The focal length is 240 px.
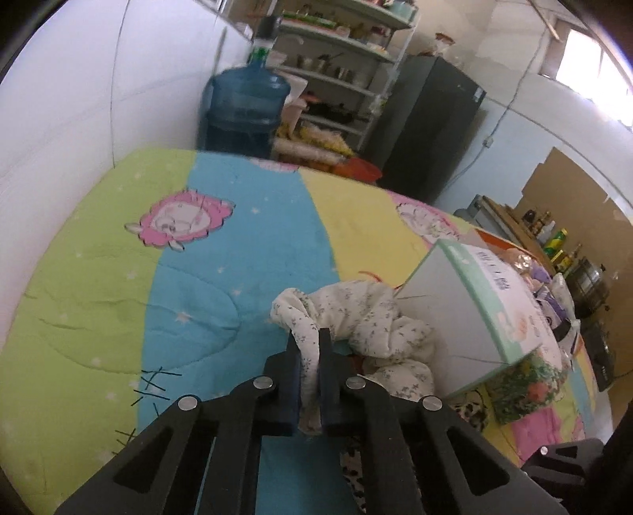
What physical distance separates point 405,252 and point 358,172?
0.970m

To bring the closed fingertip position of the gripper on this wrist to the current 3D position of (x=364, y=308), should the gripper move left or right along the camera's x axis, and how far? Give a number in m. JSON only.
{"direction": "right", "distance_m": 0.030}

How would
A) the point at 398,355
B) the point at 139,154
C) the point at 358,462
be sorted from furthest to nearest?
the point at 139,154 → the point at 398,355 → the point at 358,462

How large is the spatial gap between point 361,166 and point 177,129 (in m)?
0.891

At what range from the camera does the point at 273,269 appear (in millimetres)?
167

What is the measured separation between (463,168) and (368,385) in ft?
7.736

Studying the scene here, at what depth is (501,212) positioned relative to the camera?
1001 millimetres

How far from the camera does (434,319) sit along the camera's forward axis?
136 mm

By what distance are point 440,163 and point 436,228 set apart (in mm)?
1954

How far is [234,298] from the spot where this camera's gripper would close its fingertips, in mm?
51

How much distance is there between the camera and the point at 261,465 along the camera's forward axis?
0.275 feet

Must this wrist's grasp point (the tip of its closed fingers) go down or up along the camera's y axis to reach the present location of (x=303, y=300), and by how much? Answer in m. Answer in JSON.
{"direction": "up", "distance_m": 0.019}

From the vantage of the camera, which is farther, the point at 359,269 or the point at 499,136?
the point at 499,136

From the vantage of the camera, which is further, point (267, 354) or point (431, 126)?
point (431, 126)

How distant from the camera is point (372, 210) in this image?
0.273m

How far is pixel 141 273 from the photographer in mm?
130

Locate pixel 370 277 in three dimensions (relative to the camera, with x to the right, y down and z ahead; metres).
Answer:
(0.047, 0.005, 0.191)

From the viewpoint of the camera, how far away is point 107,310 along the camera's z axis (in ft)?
0.346

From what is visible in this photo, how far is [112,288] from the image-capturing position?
0.115 meters

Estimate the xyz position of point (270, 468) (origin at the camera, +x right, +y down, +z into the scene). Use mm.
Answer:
(-19, 90, 84)

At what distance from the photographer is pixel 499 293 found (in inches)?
4.57

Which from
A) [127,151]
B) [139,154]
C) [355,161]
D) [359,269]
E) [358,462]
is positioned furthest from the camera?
[355,161]

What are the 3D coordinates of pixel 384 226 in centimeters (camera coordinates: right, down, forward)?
(7.9, -4.9, 25.5)

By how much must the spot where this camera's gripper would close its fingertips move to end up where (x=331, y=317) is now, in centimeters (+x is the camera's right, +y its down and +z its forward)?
(1.1, -0.9, 0.2)

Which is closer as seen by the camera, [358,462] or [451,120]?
[358,462]

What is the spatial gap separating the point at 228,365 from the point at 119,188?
204 mm

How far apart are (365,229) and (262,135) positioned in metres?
0.694
